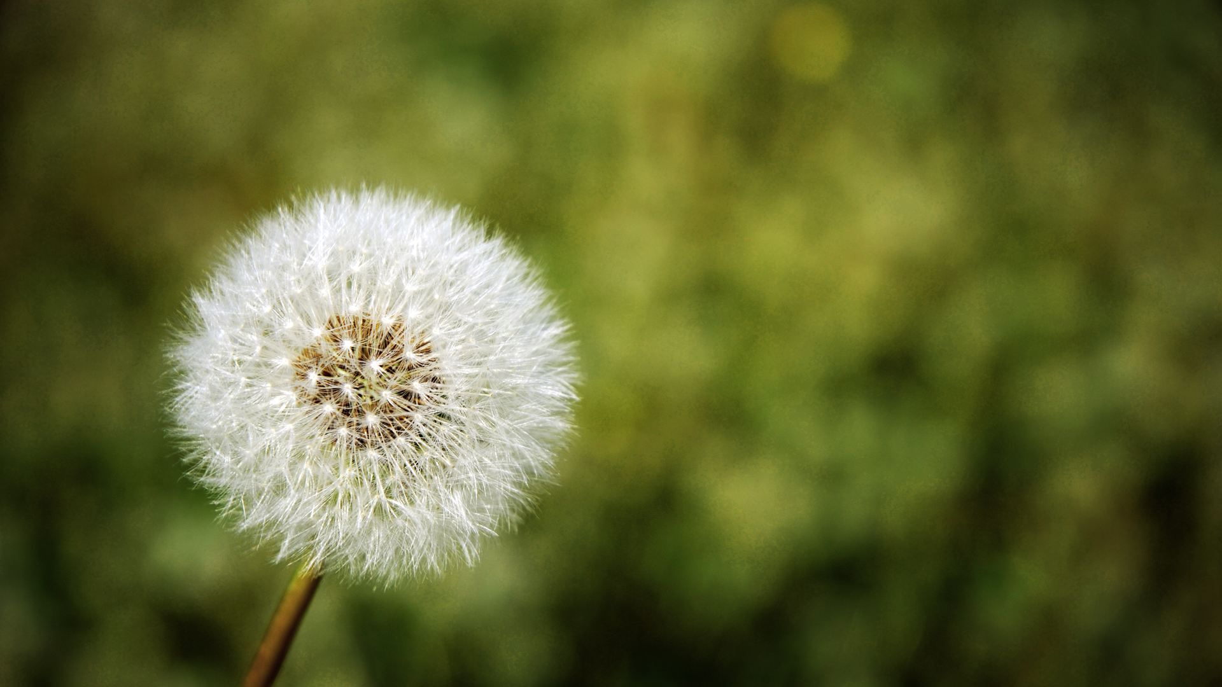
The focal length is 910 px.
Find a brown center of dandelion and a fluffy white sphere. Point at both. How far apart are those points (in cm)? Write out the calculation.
Brown center of dandelion: at (368, 380), depth ≈ 9.9 cm
Fluffy white sphere: at (374, 381), depth ≈ 9.9 cm
Offset across the image ≈ 0.1 cm
Depth offset = 9.9 - 9.9 = 0.0 cm
Distance = sqrt(offset across the image^2 + depth offset^2) = sqrt(0.1^2 + 0.0^2) = 0.1 cm
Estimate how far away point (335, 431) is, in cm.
9.8
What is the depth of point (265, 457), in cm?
9.8
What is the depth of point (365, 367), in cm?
9.9
